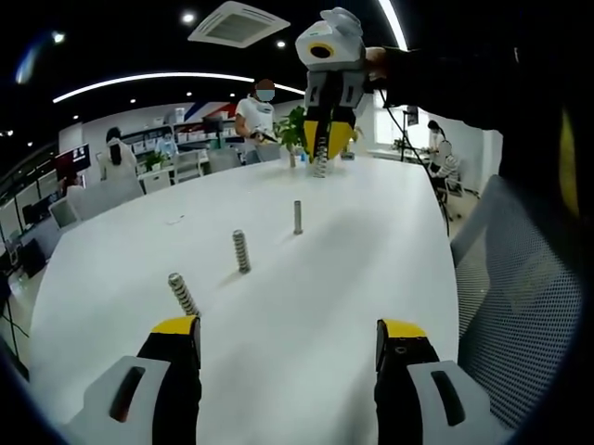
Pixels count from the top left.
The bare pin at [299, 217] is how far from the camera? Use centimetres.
I'd estimate 33.6 centimetres.
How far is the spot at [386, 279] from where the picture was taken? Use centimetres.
The camera is 22.5 centimetres from the spot at [386, 279].
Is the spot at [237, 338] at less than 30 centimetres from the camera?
yes
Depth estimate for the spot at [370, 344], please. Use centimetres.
Roughly 14.7 centimetres.
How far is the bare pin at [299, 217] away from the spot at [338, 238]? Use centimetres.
Around 7.6 centimetres, point to point.
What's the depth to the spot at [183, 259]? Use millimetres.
Looks like 284 millimetres.
